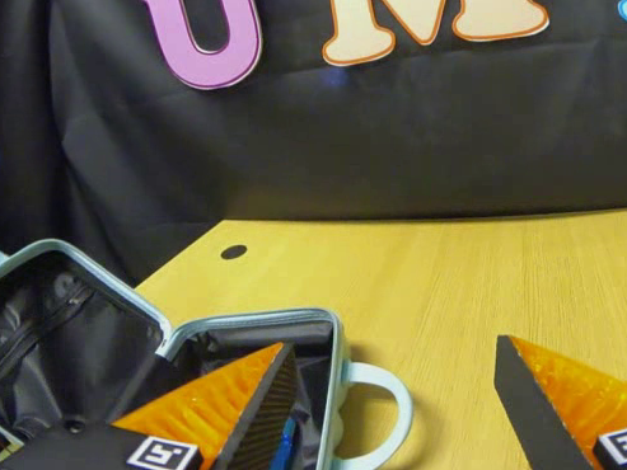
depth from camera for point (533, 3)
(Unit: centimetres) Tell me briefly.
Relative to the camera, point (533, 3) sits at a depth of 50.2 cm.
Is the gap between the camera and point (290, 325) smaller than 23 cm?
no
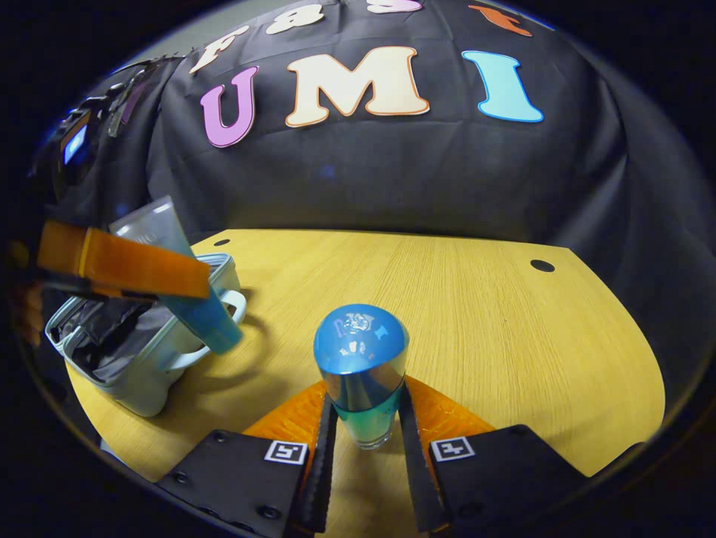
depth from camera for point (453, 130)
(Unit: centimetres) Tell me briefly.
Relative to the camera, point (453, 130) sits at a depth of 47.8 cm.
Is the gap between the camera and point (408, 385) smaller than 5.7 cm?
no
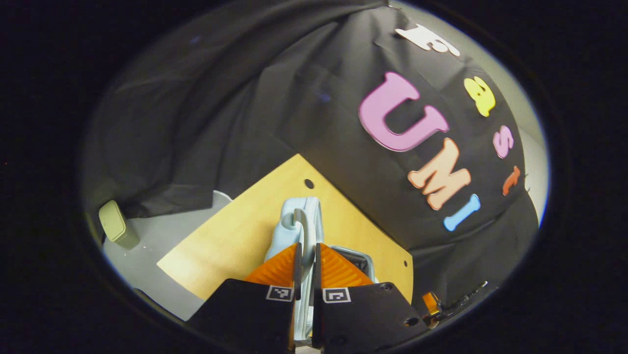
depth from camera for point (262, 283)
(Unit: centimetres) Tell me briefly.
Relative to the camera, point (262, 283) sits at a depth of 7.3 cm.
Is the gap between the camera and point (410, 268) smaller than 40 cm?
no
